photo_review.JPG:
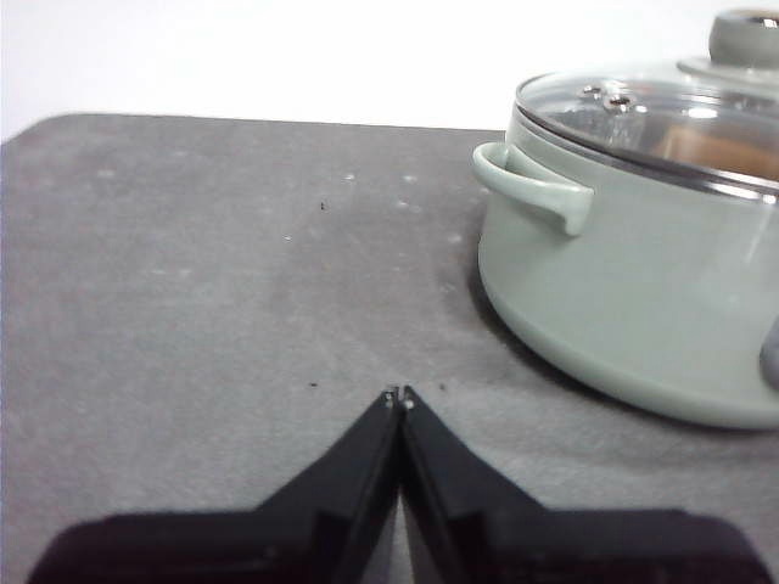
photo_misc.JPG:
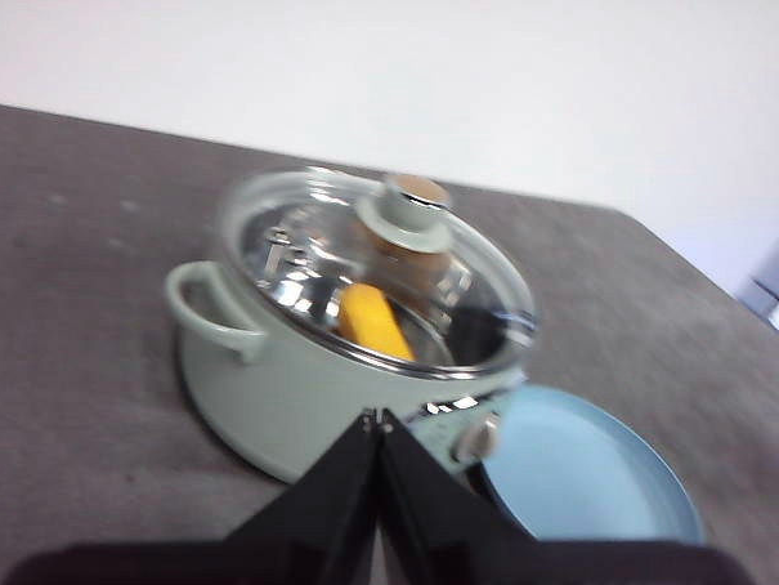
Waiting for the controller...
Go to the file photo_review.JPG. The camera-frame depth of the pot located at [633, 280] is 10.2in.
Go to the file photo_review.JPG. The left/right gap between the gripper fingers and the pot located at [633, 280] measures 4.3in to the right.
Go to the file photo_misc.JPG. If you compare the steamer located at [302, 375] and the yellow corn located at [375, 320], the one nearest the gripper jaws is the steamer.
